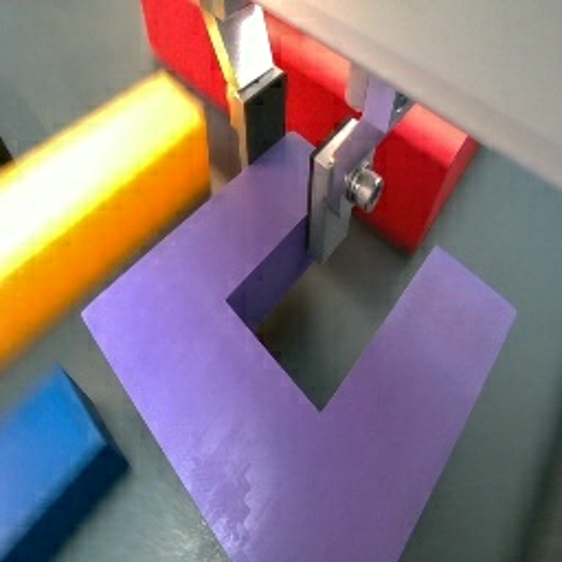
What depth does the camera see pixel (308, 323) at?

17.1 centimeters.

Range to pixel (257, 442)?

9.9 centimeters.

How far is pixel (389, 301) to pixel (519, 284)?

7.4 centimeters.

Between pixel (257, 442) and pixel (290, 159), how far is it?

9.5 centimeters.

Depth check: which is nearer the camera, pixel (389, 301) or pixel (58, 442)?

Pixel (58, 442).

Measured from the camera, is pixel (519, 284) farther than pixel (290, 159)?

Yes.

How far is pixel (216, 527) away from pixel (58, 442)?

6.3 centimeters.

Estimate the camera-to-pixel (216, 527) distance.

8.9 centimeters.

